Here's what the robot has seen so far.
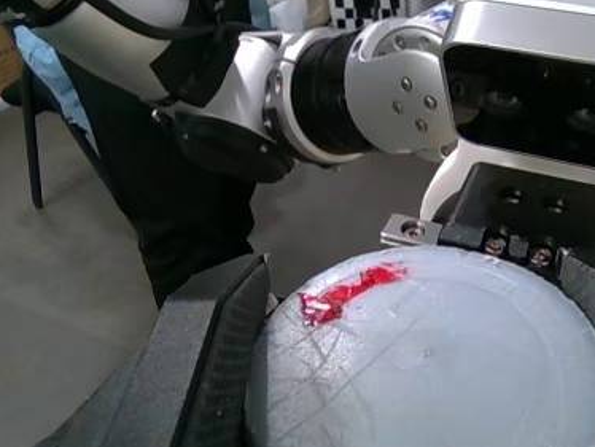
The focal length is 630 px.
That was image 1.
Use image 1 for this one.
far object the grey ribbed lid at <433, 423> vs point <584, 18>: Point <584, 18>.
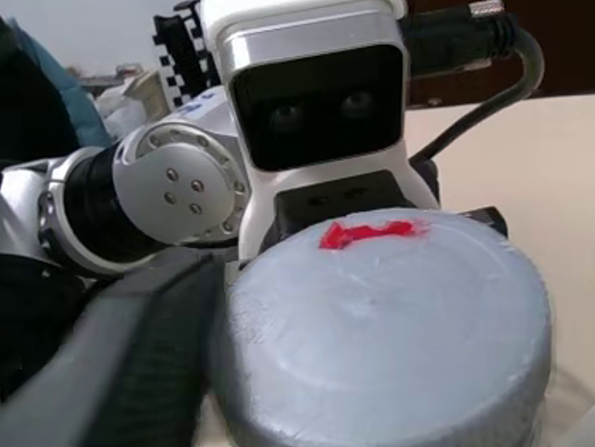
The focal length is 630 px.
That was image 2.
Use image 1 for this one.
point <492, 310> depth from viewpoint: 8 centimeters.
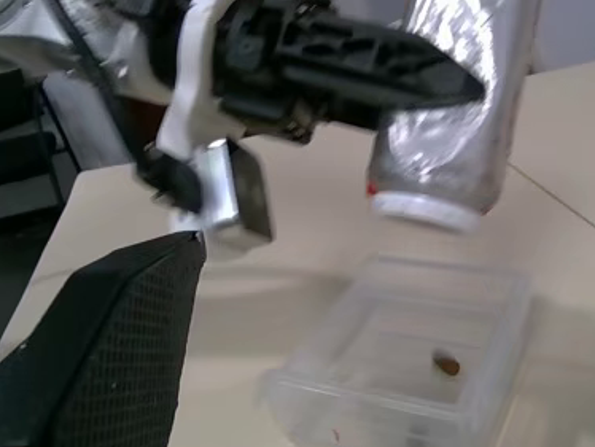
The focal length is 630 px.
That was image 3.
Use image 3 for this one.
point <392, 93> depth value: 23 centimeters.
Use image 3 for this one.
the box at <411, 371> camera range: 31 centimeters.
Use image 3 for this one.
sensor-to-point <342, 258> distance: 43 centimeters.
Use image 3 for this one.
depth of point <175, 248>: 9 centimeters.
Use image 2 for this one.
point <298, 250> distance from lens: 11 centimeters.
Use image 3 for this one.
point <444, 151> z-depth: 22 centimeters.
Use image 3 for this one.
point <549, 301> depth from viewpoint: 34 centimeters.
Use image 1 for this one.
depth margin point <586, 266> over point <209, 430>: 2 centimeters.
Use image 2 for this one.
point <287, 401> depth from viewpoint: 8 centimeters.
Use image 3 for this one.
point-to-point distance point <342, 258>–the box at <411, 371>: 13 centimeters.
